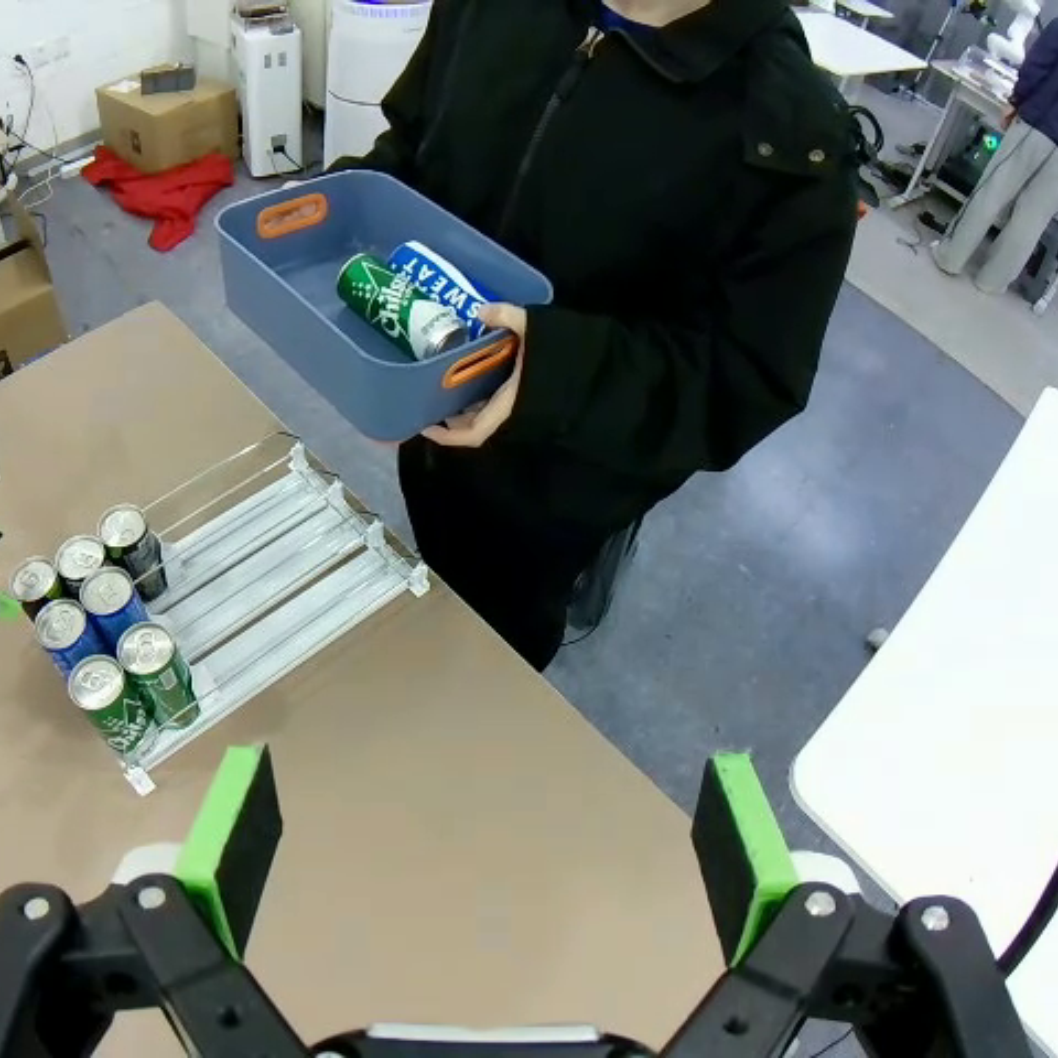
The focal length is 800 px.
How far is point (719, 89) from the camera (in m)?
0.546
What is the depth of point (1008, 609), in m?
0.949
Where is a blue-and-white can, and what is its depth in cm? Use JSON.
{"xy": [419, 263], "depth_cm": 67.8}
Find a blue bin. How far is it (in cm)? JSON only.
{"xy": [287, 241], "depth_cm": 72.9}
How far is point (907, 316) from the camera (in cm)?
287.0
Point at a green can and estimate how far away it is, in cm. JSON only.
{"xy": [419, 325], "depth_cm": 65.7}
